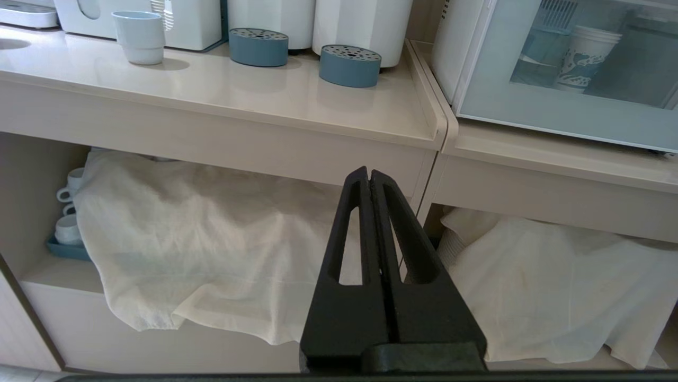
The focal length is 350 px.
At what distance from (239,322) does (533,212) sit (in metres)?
0.641

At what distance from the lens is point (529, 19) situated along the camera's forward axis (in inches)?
18.75

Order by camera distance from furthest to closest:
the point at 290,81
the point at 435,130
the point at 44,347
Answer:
1. the point at 44,347
2. the point at 290,81
3. the point at 435,130

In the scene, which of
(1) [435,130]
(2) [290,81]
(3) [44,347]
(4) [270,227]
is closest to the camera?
(1) [435,130]

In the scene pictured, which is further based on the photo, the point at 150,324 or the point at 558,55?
the point at 150,324

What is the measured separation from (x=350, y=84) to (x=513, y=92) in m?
0.281

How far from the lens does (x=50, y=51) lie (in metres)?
0.587

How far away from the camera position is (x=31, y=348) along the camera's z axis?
905 mm

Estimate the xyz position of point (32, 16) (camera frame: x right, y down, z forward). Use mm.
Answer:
(-605, -346, 674)

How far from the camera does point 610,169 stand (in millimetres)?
510

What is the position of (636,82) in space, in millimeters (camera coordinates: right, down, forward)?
(442, -164, 511)

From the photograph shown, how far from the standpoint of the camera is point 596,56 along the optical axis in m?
0.497

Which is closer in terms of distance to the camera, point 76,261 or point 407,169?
point 407,169

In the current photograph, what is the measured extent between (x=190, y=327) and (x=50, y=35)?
67.5 cm

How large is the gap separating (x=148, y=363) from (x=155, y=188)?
1.638ft

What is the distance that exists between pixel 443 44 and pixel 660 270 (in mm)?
653

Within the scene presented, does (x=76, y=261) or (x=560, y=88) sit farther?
(x=76, y=261)

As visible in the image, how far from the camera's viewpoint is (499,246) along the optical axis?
722 millimetres

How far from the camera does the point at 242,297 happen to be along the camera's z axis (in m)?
0.785

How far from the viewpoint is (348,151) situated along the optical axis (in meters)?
0.521

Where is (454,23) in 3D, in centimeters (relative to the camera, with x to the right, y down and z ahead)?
(21.9, -32.5, 66.1)

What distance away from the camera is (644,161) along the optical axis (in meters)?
0.556

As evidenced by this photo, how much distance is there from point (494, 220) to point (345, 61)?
43.6 centimetres
